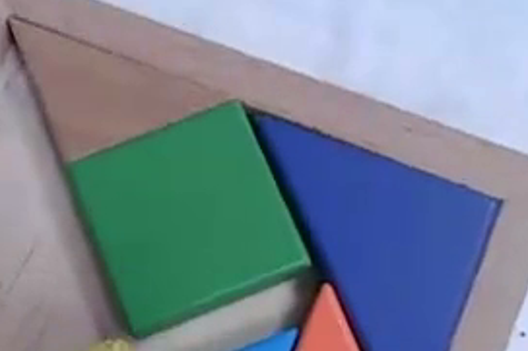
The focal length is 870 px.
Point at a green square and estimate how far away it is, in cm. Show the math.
Location: (185, 210)
Edges: (97, 254), (275, 181)
Apparent size = sqrt((275 - 97)**2 + (254 - 181)**2) = 192 px
True size ~ 3.5 cm
Distance = focal length * true size / apparent size = 870 * 3.5 / 192 = 15.9 cm
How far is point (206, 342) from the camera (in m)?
0.164
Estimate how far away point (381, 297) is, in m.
0.156
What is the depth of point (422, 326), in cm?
15.4
